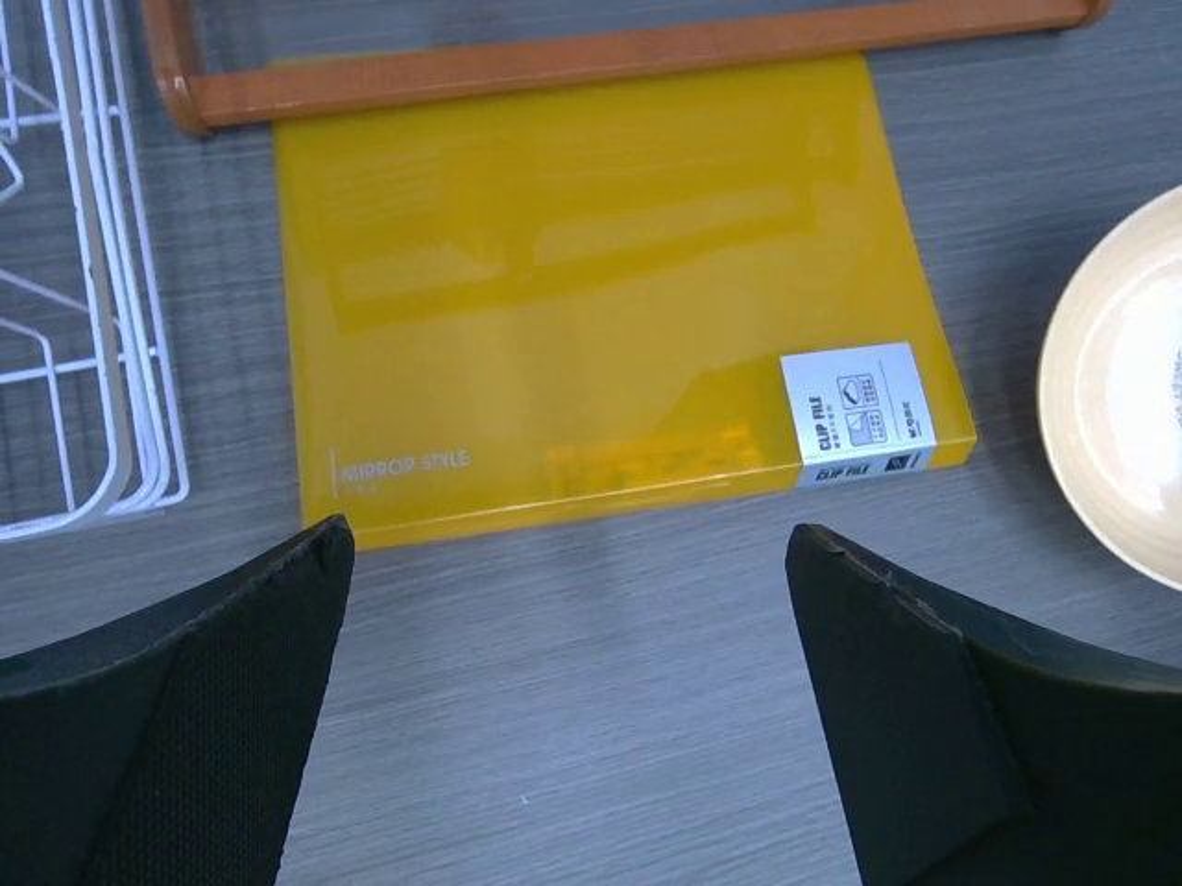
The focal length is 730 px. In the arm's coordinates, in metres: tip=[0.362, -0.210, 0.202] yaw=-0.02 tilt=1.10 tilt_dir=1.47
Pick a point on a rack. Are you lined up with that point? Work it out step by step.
Rack: pixel (204, 102)
Spot straight below the gripper: (522, 573)
Gap right in the image ≈ -0.144 m
Gap up in the image ≈ 0.202 m
Image right, in the arm's axes = (cos(yaw), sin(yaw)) = (cos(-0.02), sin(-0.02)) = (1.000, -0.020)
Image up, in the arm's axes = (-sin(yaw), cos(yaw)) = (0.020, 1.000)
Move = gap right × image right + gap up × image up = -0.144 × (1.000, -0.020) + 0.202 × (0.020, 1.000) = (-0.140, 0.205) m
Goal = tip + move = (0.362, -0.210) + (-0.140, 0.205) = (0.222, -0.005) m
Length of the move = √((-0.140)² + 0.205²) = 0.248 m
Lined up (within 0.02 m)? 0.248 ≥ 0.02, so no
